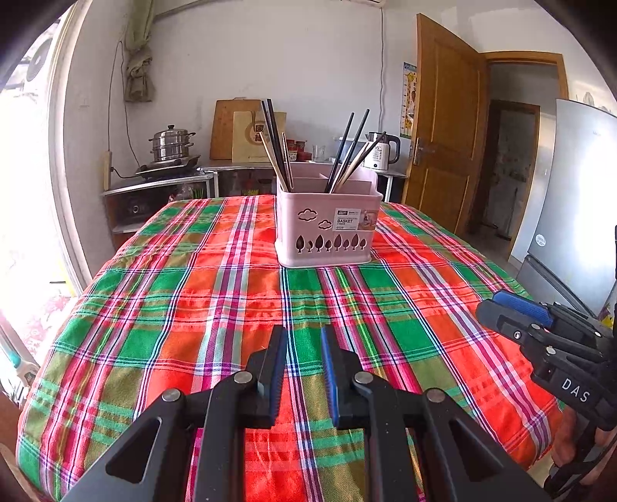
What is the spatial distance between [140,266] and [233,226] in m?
0.202

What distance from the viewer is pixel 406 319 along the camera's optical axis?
26.0cm

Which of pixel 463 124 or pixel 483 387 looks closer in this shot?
pixel 483 387

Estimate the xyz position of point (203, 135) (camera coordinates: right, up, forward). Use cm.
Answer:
(-70.7, 93.1, 134.2)

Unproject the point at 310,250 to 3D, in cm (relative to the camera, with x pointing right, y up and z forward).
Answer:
(0.6, 2.8, 34.1)

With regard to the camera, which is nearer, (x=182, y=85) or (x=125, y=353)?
(x=125, y=353)

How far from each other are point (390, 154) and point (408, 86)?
2.790ft

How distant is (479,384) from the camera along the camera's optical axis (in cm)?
17.6

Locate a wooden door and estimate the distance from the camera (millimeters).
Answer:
(443, 128), 1161 millimeters

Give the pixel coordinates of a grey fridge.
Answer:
[570, 193]

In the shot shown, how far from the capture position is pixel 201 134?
1334 millimetres

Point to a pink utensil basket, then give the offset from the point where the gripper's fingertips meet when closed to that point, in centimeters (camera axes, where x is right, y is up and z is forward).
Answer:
(327, 232), offset (3.1, 8.8, 20.0)

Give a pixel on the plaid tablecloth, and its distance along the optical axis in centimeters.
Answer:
(216,309), 25.2 centimeters

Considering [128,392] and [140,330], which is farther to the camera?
[140,330]

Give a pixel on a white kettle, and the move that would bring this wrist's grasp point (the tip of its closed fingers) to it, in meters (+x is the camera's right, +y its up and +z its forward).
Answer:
(381,151), offset (0.431, 0.711, 1.050)

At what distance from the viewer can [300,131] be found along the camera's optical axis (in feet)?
4.761

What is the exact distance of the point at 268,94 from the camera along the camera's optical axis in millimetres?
1278

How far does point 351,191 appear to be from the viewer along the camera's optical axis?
0.350m

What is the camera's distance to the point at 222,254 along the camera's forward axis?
354 millimetres

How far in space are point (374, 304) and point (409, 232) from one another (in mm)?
302

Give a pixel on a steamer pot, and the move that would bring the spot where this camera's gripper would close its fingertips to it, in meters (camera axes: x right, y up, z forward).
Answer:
(171,145), offset (-0.774, 0.755, 0.941)

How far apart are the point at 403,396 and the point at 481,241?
3361mm

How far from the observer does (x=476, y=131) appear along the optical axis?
1.232 metres
